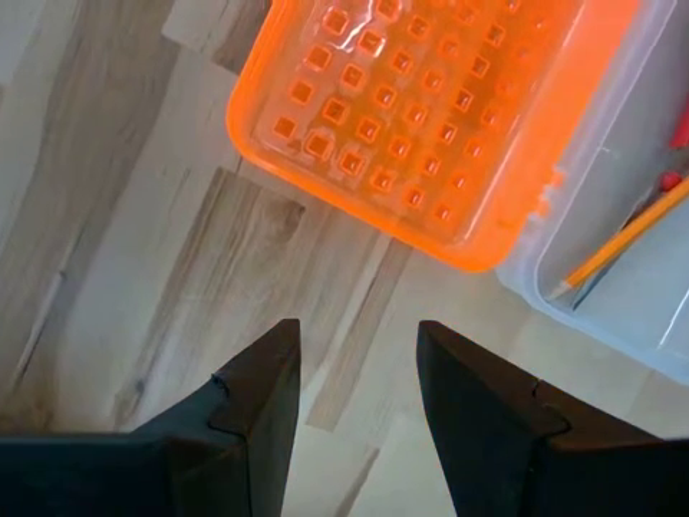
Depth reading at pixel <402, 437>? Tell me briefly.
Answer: The distance between the lens and pixel <402, 437> is 242mm.
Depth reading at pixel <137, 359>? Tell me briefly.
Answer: The distance between the lens and pixel <137, 359> is 207mm.
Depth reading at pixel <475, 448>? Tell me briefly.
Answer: The distance between the lens and pixel <475, 448> is 77mm.
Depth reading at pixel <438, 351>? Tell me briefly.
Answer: The distance between the lens and pixel <438, 351> is 90mm.
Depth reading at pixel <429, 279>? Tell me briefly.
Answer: The distance between the lens and pixel <429, 279> is 233mm.
